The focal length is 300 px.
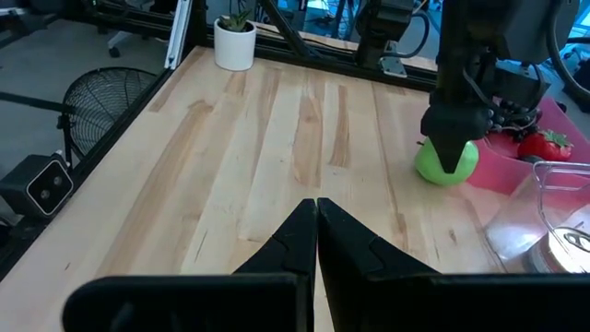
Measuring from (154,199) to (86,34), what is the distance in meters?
2.64

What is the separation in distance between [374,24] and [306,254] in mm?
572

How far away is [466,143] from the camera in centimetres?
35.2

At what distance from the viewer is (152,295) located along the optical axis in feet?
0.11

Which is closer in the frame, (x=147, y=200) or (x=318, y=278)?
(x=318, y=278)

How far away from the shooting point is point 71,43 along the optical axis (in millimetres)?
2160

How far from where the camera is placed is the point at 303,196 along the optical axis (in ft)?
1.24

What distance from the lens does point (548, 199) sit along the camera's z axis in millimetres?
409

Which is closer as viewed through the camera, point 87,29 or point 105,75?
point 105,75

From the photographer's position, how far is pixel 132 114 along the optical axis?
43.4 centimetres

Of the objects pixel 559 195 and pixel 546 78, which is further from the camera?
pixel 559 195

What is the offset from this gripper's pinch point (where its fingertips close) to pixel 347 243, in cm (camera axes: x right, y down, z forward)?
(0.2, 0.1, -3.8)

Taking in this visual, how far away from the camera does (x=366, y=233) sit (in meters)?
0.08

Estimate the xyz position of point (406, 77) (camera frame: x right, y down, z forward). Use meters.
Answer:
(0.237, -0.180, 0.626)

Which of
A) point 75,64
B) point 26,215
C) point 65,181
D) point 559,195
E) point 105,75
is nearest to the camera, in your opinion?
point 26,215

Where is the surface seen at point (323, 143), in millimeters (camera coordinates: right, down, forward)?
(46, -31, 461)

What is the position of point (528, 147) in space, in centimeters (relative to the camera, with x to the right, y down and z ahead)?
(37.8, -2.7, 47.6)

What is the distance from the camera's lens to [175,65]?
1.778ft

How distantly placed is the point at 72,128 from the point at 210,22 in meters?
0.81

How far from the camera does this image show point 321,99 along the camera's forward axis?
0.55 metres

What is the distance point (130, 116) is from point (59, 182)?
0.516 ft

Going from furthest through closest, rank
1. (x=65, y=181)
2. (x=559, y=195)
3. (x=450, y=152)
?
(x=559, y=195), (x=450, y=152), (x=65, y=181)

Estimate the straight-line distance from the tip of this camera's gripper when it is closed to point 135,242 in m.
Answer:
0.26

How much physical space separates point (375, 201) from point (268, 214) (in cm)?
14.3

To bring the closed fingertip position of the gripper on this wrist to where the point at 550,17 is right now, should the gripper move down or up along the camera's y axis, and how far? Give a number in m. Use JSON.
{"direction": "up", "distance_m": 0.140}

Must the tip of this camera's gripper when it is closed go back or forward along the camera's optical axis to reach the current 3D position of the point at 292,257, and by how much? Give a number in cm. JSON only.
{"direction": "back", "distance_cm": 4.4}

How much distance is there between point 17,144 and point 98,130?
0.73 metres
